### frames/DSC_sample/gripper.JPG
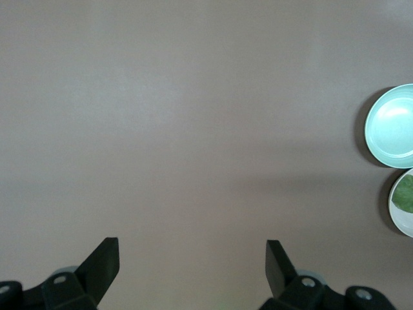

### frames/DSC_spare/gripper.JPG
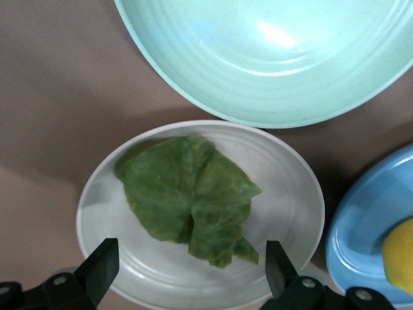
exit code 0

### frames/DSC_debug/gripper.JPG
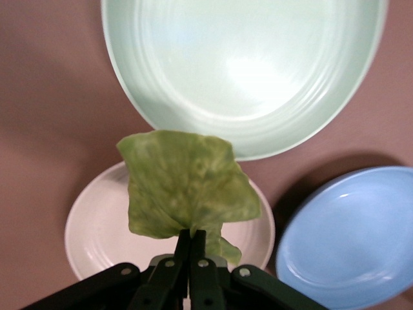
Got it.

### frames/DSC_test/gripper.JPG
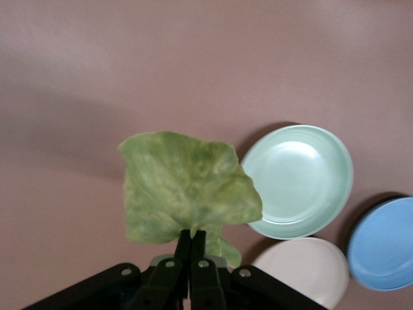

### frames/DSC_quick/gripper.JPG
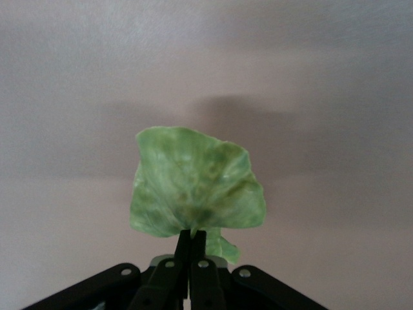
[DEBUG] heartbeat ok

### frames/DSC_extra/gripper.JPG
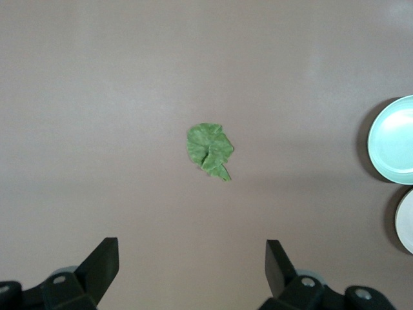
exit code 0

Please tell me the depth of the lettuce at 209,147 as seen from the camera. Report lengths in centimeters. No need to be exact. 58
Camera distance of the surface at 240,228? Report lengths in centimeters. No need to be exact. 61
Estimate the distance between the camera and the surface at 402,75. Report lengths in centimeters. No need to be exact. 55
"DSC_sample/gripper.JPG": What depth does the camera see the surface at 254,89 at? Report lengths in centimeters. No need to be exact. 60
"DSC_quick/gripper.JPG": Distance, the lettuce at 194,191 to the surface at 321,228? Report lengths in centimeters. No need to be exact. 20
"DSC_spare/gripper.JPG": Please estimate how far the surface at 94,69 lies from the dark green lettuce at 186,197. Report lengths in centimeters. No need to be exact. 11
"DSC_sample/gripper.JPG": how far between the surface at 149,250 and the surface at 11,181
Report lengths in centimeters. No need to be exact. 40
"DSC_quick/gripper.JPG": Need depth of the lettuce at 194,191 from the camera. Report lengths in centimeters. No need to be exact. 15
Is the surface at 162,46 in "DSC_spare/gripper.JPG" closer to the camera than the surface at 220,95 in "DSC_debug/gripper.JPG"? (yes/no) yes
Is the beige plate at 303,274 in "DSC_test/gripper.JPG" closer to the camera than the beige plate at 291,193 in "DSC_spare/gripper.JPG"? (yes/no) no
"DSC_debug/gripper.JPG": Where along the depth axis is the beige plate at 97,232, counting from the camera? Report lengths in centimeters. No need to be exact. 24
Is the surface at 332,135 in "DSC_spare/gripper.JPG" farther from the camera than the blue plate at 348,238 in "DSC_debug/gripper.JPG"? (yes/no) no
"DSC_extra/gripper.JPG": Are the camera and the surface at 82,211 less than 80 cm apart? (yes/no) yes
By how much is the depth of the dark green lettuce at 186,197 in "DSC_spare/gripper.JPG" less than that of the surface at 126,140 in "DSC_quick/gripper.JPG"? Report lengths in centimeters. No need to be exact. 5
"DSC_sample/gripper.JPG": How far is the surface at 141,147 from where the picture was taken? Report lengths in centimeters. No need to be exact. 62
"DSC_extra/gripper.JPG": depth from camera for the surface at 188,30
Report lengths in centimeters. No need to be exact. 55
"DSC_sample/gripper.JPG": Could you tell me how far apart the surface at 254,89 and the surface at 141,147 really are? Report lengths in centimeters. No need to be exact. 31
